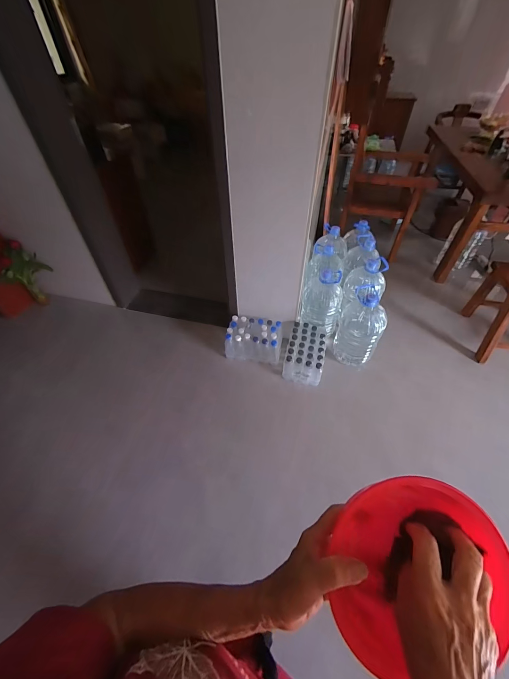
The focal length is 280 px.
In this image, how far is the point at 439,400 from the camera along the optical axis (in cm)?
149.2

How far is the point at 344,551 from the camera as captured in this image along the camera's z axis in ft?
1.02

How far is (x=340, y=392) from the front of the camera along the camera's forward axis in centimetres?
173.2

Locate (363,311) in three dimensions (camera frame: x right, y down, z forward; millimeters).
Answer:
(541, -140, 1381)

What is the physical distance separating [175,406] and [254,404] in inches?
16.27

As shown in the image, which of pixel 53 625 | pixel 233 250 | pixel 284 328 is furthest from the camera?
pixel 284 328

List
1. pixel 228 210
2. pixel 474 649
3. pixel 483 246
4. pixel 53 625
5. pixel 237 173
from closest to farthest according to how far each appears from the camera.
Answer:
1. pixel 474 649
2. pixel 53 625
3. pixel 237 173
4. pixel 228 210
5. pixel 483 246

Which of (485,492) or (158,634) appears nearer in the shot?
(158,634)

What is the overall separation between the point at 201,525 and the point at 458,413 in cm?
135.4

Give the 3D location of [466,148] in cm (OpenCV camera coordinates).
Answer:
(154.5, -139.6, 203.1)

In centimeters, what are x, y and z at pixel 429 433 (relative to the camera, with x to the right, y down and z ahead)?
(90.7, 48.7, 144.3)

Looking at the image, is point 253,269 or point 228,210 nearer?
point 228,210

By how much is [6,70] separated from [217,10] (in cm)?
94.8

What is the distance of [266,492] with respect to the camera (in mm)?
1275

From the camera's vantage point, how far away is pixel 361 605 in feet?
0.97

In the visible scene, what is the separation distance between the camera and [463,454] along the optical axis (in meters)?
1.34

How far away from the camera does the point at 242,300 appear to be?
1.67m

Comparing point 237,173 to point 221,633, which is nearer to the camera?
point 221,633

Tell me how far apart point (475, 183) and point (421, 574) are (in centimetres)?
229.4

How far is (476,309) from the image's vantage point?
185.7 cm

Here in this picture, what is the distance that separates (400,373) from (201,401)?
1.16 m

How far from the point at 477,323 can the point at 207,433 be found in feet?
6.21

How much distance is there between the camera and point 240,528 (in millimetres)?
1203
